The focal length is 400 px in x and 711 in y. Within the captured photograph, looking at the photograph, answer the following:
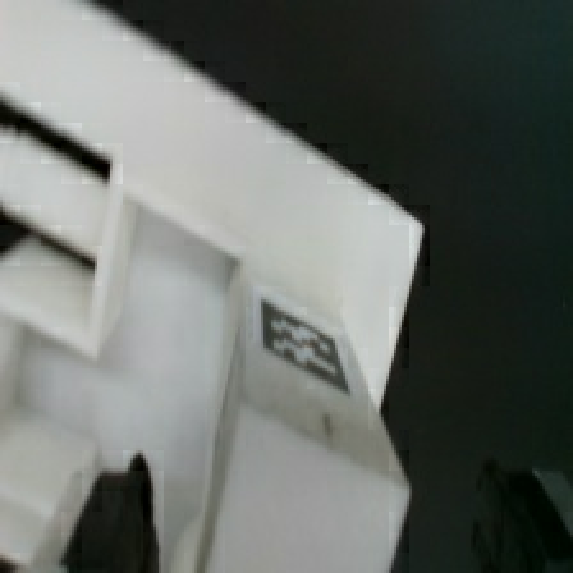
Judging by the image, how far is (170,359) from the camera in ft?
0.508

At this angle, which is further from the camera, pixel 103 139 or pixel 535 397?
pixel 535 397

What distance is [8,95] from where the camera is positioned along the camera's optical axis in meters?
0.111

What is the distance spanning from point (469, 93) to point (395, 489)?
0.370ft

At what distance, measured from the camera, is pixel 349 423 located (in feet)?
0.254

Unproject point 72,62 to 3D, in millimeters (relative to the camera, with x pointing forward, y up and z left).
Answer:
(111, 34, 59)

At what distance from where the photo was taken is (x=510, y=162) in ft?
0.516

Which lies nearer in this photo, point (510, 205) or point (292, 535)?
point (292, 535)

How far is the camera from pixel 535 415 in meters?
0.175

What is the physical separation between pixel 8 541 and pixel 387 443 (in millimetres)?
124

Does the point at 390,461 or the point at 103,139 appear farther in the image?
the point at 103,139

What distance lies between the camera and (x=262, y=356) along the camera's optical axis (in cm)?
8.1

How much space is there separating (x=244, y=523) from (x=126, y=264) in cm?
9.4

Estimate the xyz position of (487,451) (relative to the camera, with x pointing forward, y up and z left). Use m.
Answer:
(0.176, -0.041, -0.085)

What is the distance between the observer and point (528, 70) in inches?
6.00

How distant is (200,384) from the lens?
6.20 inches

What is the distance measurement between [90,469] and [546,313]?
7.24 inches

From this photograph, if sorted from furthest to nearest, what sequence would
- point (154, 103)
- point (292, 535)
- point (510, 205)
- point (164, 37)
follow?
point (510, 205), point (164, 37), point (154, 103), point (292, 535)

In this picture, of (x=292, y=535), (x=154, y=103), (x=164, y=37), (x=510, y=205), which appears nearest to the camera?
(x=292, y=535)

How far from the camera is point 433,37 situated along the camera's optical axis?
0.483ft

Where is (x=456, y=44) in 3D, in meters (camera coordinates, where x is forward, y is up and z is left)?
(0.148, 0.049, -0.061)

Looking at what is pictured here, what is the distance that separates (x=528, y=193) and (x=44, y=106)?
0.168 metres

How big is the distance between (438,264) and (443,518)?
0.066m
